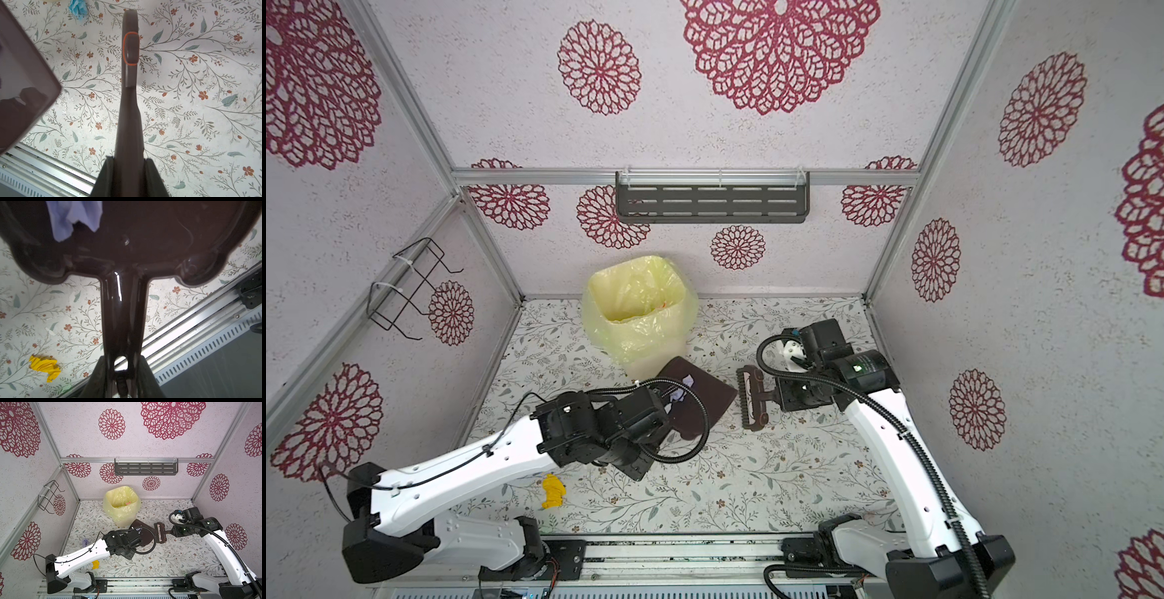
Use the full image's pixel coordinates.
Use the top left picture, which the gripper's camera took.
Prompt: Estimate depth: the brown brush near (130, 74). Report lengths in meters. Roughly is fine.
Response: About 0.14 m.

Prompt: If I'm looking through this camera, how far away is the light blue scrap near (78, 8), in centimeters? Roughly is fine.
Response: About 33 cm.

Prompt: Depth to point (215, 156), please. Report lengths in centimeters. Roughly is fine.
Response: About 30 cm.

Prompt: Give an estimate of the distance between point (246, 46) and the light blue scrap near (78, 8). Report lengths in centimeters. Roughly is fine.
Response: About 38 cm.

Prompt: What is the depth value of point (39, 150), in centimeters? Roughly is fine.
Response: About 40 cm.

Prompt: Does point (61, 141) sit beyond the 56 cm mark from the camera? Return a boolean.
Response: False

